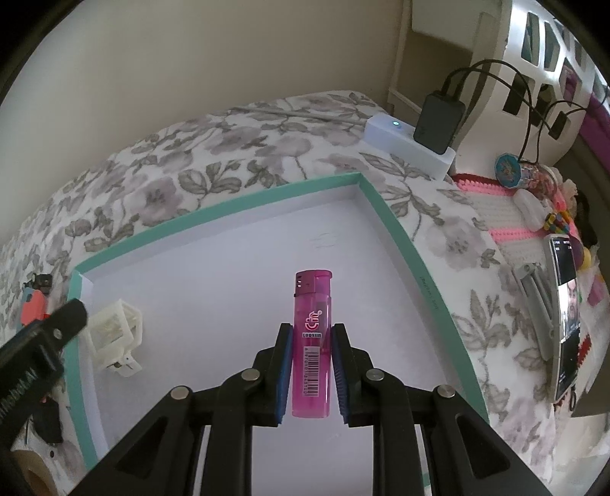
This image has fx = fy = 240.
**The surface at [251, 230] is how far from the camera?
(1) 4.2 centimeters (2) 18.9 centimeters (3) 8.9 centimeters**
2

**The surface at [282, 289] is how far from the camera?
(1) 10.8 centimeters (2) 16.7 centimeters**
2

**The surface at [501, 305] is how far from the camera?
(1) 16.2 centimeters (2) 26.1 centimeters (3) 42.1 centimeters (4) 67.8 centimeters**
1

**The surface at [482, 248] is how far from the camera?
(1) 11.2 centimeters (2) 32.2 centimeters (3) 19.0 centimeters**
3

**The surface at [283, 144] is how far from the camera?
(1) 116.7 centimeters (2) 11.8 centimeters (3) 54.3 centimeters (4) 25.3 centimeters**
4

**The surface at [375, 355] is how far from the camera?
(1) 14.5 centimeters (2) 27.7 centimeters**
1

